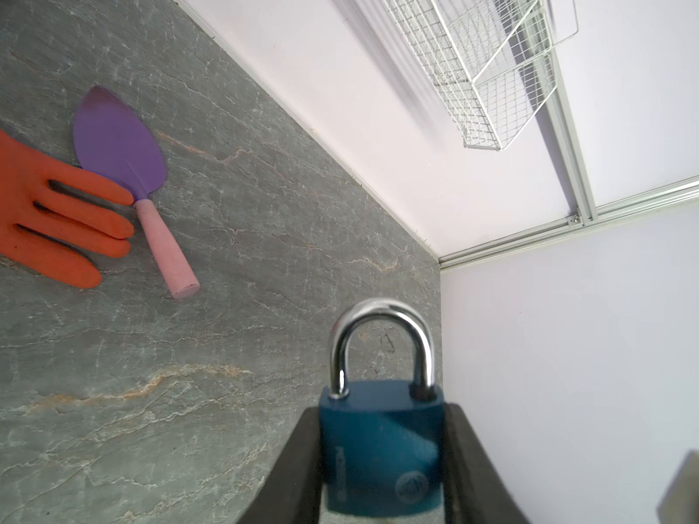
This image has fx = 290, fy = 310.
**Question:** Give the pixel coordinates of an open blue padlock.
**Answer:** I can't answer that: there isn't an open blue padlock in the photo.

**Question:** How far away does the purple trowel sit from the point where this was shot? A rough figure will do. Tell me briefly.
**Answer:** Looks like 33 centimeters.

